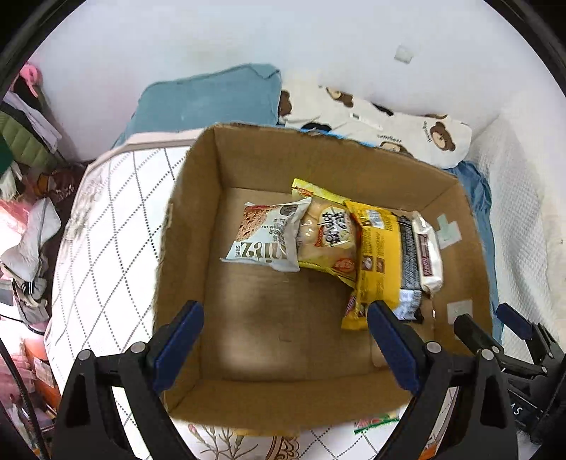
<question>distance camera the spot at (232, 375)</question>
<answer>Around 20.0 cm</answer>
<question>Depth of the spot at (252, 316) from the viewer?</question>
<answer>Around 23.0 cm</answer>
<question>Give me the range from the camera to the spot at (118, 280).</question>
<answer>Around 22.3 cm</answer>
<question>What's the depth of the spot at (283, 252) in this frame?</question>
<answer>Around 21.7 cm</answer>
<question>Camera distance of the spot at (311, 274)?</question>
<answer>Around 25.5 cm</answer>
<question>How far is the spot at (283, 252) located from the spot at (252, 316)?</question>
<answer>Around 8.2 cm</answer>
